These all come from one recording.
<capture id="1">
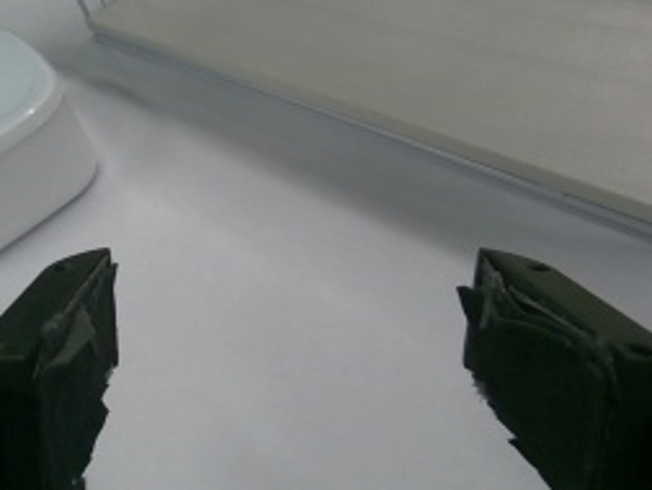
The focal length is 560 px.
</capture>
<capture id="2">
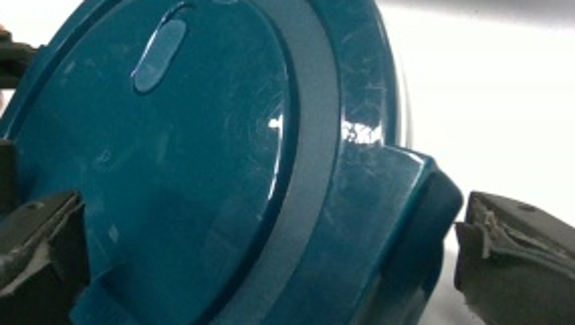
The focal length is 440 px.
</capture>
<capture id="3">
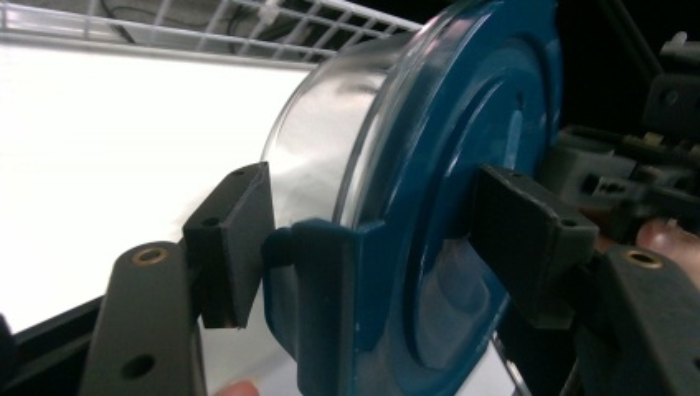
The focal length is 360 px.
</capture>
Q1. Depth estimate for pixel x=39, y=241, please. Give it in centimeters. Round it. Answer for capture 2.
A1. 7 cm

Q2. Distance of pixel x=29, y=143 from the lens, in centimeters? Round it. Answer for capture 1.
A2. 26 cm

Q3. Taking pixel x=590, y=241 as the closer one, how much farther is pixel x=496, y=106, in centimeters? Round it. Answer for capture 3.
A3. 3 cm

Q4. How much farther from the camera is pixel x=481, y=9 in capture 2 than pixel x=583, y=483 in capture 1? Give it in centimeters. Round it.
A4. 8 cm

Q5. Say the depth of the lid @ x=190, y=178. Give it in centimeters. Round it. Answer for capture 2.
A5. 9 cm

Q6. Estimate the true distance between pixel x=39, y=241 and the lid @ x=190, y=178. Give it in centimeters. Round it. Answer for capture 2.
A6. 3 cm

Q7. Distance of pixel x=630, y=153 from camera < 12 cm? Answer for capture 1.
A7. no

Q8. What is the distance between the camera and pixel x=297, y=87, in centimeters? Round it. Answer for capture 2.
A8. 9 cm

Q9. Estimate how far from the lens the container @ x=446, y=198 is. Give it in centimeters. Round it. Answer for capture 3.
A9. 10 cm

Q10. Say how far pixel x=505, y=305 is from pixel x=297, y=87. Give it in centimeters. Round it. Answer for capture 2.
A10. 6 cm

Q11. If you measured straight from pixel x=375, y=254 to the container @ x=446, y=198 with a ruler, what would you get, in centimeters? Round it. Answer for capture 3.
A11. 3 cm

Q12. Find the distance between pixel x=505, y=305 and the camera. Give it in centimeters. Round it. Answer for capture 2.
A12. 8 cm

